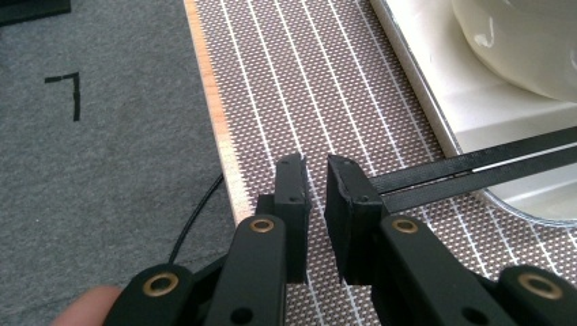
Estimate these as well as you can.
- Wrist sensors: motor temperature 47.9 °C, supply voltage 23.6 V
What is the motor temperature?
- The motor temperature is 47.9 °C.
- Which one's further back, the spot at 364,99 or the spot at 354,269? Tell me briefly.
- The spot at 364,99 lies farther out.
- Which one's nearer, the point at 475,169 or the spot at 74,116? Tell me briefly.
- the point at 475,169
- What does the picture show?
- A black gripper is over a patterned mat, next to a pale tray with a rounded, cream-coloured item in it and a grey floor-like surface to the left.
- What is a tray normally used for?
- Holding or carrying things
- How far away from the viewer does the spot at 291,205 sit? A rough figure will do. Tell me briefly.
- It's 7cm away.
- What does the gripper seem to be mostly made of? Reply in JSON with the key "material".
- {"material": "plastic"}
